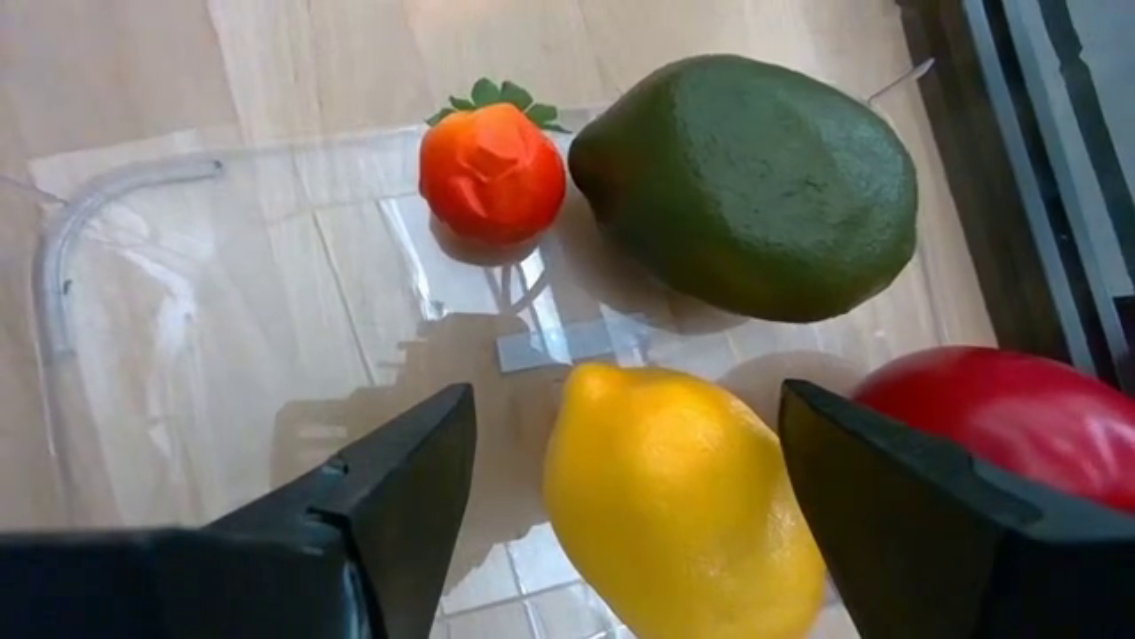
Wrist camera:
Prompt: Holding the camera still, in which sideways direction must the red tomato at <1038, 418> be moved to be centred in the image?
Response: left

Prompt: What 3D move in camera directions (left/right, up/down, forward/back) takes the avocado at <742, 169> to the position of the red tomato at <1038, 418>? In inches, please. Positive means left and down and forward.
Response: (-1.8, 1.8, -0.6)

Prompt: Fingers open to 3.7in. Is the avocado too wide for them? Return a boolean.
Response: False

